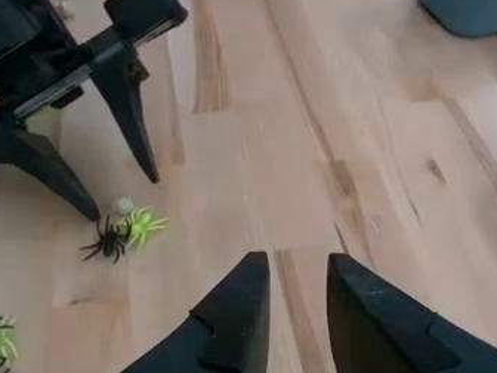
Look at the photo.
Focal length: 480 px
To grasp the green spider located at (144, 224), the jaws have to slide left.
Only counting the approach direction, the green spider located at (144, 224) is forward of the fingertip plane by 18.2 centimetres.
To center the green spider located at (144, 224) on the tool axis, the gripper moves 8.5 centimetres left and 6.7 centimetres down.
